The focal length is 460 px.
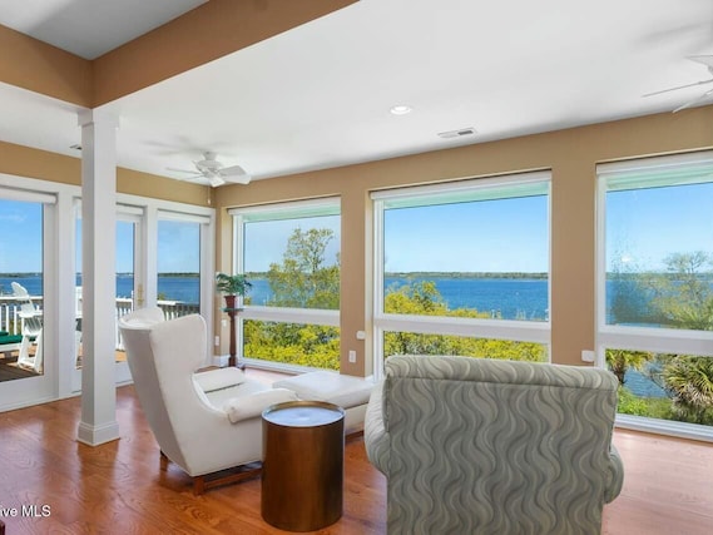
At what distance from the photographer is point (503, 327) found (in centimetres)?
436

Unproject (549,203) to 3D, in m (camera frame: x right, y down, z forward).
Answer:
(1.75, -0.58, 4.20)

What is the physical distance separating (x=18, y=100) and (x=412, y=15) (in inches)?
106

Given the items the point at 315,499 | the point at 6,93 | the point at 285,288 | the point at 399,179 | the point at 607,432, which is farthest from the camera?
the point at 285,288

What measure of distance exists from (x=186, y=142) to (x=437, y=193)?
2499 millimetres

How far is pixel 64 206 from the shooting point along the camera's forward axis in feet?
14.5

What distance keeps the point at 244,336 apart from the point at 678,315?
4.93 meters

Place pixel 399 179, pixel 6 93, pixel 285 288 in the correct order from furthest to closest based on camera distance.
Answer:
1. pixel 285 288
2. pixel 399 179
3. pixel 6 93

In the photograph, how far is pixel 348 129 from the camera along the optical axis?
12.6 ft

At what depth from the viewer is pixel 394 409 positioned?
1907 millimetres

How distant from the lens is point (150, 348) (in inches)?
91.1

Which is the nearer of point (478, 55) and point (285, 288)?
point (478, 55)

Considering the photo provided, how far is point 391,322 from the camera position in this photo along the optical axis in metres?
4.98

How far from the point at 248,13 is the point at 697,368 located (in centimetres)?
415

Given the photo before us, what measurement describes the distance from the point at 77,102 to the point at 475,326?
383cm

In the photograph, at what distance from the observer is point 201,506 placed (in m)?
2.42

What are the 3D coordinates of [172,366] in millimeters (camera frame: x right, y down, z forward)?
(-978, 525, 2379)

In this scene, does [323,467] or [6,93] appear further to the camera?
[6,93]

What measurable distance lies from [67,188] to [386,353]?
3.74 m

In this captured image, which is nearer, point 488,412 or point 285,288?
point 488,412

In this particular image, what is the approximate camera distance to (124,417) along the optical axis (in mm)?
3891

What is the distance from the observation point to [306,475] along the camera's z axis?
7.21 feet

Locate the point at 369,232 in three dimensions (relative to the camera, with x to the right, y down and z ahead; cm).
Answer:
(13, -39, 506)
